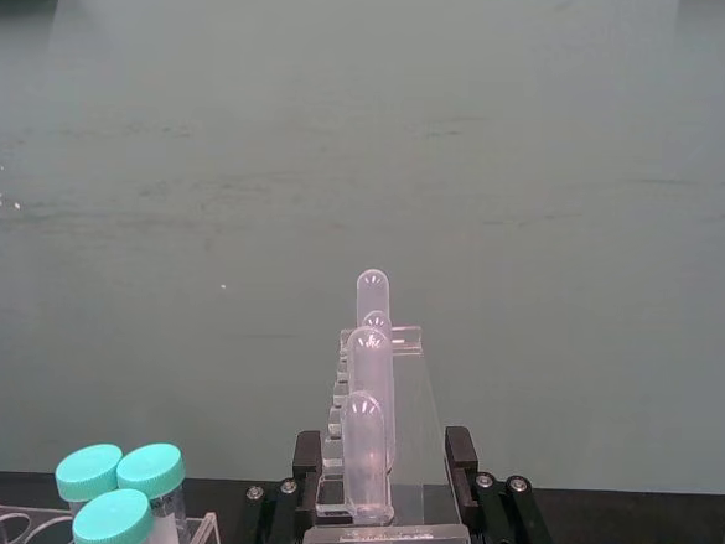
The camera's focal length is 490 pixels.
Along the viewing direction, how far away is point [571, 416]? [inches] about 30.5 in
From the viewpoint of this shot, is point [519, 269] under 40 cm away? no
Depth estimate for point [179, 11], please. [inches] about 25.4 in
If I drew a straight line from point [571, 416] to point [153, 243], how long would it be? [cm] about 71.5 cm
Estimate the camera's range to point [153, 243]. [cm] about 75.0 cm
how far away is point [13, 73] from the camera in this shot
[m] about 0.695 m
